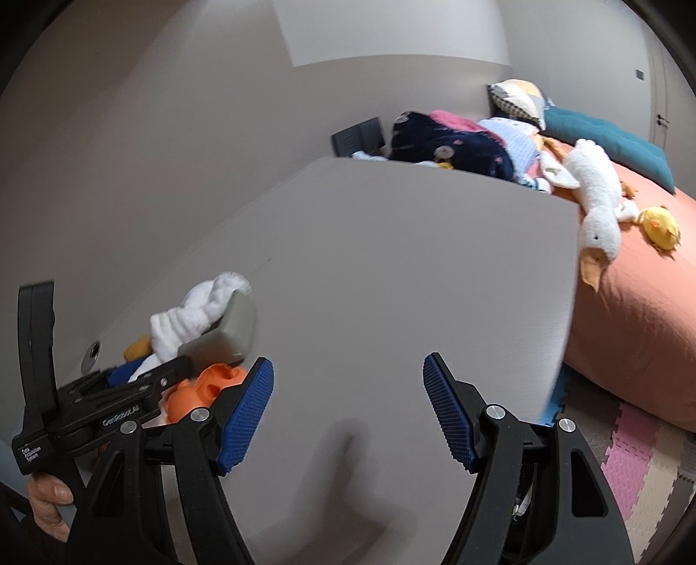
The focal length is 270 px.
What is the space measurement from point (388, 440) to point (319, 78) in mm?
613

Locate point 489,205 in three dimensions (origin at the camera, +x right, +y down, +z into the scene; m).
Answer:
(0.169, -0.105, 0.277)

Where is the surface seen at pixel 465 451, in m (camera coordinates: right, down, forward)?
(0.035, 0.048, 0.065)

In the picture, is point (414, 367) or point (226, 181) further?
point (226, 181)

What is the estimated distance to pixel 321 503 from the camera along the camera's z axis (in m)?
0.121

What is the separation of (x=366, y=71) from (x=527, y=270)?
2.028 ft

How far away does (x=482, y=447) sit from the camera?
63 mm

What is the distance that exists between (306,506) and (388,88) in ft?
2.746

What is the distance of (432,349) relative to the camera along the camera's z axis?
0.583 ft

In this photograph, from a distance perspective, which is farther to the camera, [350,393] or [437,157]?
[437,157]

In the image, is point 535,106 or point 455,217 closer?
point 455,217

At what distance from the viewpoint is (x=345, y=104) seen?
1.647ft

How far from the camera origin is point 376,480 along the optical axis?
126mm

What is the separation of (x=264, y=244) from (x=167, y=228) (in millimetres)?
189

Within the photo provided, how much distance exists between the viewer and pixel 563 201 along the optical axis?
25.4cm

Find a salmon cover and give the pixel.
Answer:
(644, 304)

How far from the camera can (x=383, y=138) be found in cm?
62.4

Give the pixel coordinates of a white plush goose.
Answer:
(598, 204)

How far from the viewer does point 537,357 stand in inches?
5.87

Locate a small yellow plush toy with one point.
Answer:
[661, 226]
